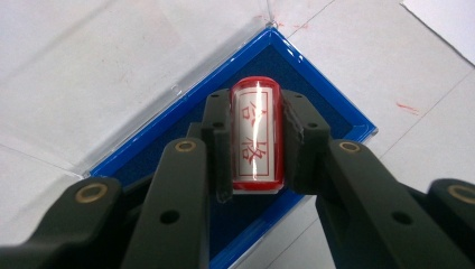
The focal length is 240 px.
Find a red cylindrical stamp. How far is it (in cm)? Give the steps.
Pixel: (255, 98)
Edges: (255, 76), (258, 190)
Size in pixels = √((258 − 255)² + (190 − 76)²) = 114 px
Physical size ≈ 4.9 cm
Distance = focal length × physical size / size in pixels = 240 × 4.9 / 114 = 10.3 cm
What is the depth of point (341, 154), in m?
0.076
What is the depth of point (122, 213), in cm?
6.6
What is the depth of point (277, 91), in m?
0.107
